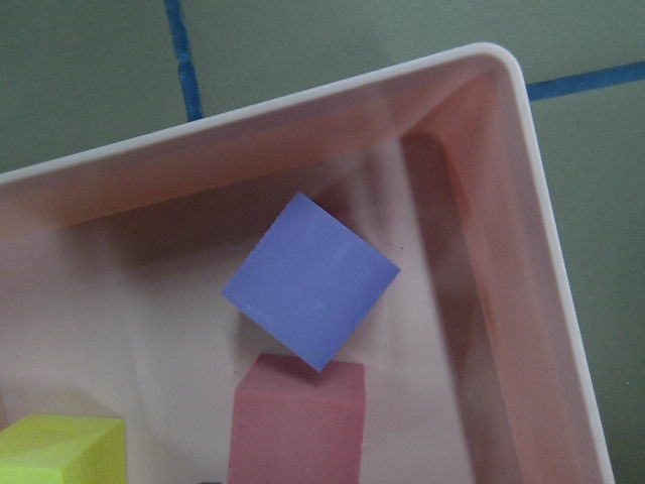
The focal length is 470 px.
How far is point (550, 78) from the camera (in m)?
0.268
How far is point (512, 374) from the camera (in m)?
0.259
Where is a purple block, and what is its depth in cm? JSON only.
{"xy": [309, 281], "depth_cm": 22.0}
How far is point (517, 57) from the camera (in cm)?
26.9
